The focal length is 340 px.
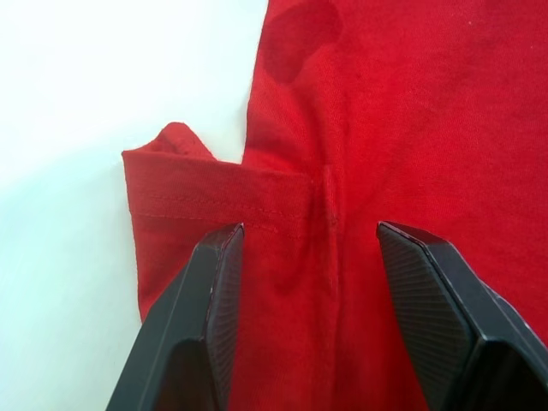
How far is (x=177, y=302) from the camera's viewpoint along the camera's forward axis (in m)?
0.064

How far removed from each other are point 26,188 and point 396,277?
0.421 ft

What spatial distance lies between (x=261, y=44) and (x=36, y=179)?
10.0cm

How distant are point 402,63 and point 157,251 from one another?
4.32 inches

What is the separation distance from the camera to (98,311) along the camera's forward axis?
0.108m

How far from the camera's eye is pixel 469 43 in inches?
4.98

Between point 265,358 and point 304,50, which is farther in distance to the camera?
point 304,50

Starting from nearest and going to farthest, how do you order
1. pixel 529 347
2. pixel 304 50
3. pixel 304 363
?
pixel 529 347 → pixel 304 363 → pixel 304 50

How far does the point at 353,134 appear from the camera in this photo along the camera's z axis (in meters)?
0.114

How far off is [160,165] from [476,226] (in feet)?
0.321

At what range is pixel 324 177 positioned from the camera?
0.105m

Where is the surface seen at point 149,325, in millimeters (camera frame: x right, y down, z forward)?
(-23, 22, 61)

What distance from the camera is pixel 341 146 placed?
0.358 feet

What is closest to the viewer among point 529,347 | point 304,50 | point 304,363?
point 529,347

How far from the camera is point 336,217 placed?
103 mm

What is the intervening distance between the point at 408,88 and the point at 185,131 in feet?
0.273

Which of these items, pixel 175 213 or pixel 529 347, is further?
pixel 175 213

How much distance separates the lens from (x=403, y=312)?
0.079 metres

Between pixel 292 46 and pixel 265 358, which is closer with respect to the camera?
pixel 265 358

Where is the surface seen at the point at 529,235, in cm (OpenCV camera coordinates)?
(7.8, 0.9, 10.1)

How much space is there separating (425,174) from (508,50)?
0.064m

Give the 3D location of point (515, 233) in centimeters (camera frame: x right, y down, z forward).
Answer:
(7.3, 0.9, 10.1)

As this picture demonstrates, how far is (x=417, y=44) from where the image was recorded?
12.8cm
